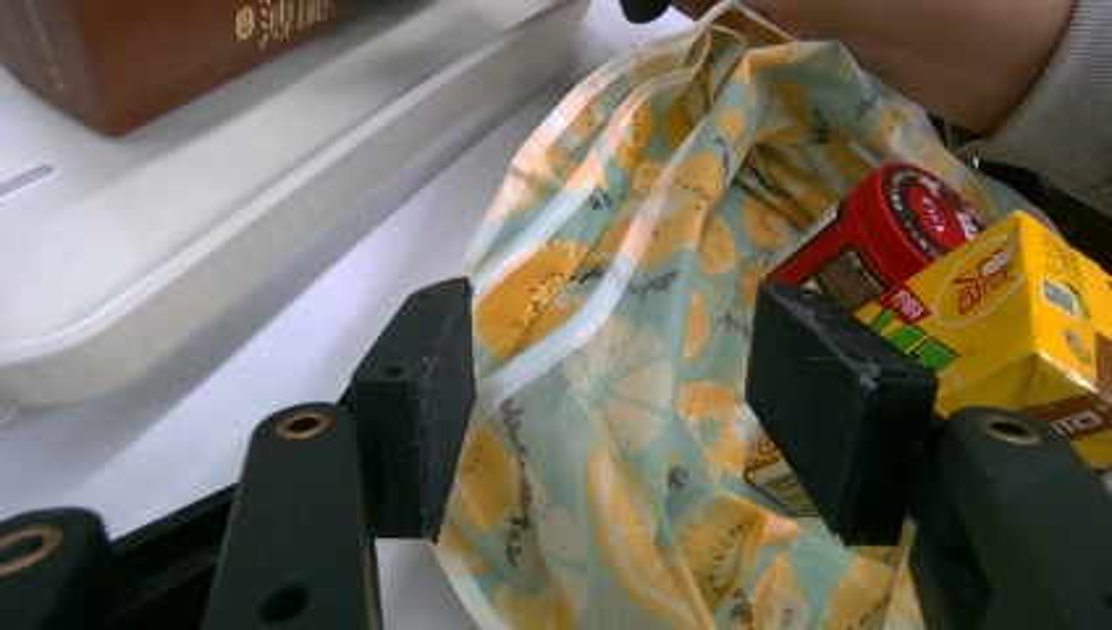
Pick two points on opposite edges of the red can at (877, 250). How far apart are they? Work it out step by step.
True span ≈ 3.9 cm
Opposite edges: (844, 201), (900, 283)
Span in pixels = √((900 - 844)² + (283 - 201)²) = 99 px
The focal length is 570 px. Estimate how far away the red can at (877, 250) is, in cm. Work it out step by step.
Depth = focal length · true span / span in pixels = 570 · 3.9 / 99 = 22.5 cm
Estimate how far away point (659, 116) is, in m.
0.234
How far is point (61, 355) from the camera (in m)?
0.122
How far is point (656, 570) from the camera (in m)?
0.115
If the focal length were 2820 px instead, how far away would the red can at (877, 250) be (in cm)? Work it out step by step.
Depth = focal length · true span / span in pixels = 2820 · 3.9 / 99 = 111.1 cm
